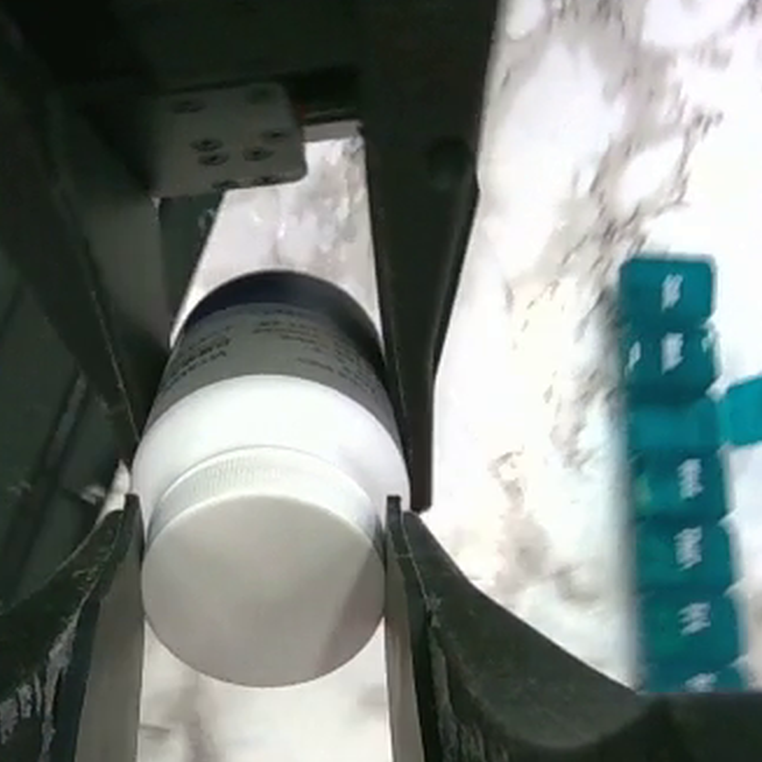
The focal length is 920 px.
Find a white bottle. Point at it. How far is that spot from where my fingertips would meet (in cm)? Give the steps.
Where the fingertips would meet: pixel (269, 538), depth ≈ 14.9 cm
White bottle: pixel (266, 471), depth ≈ 13.9 cm
Forward = object depth − fingertip depth = 13.9 − 14.9 = -1.0 cm
Right of the fingertips ≈ 0.0 cm
Down from the fingertips ≈ -1.1 cm
Straight-line distance = √(forward² + right² + down²) = √((-1.0)² + 0.0² + (-1.1)²) = 1.5 cm
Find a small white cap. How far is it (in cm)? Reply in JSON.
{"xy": [262, 576], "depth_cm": 14.2}
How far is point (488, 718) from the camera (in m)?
0.070
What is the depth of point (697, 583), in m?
0.371
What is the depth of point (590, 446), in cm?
41.0
